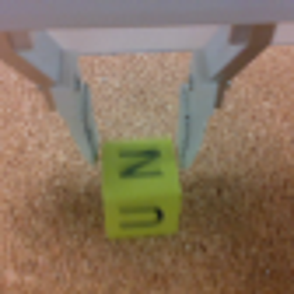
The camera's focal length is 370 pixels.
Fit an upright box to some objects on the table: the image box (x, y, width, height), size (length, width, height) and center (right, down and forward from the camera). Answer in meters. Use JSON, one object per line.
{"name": "yellow-green letter cube", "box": [102, 140, 80, 98], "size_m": [0.035, 0.032, 0.041], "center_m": [-0.003, 0.023, 0.181]}

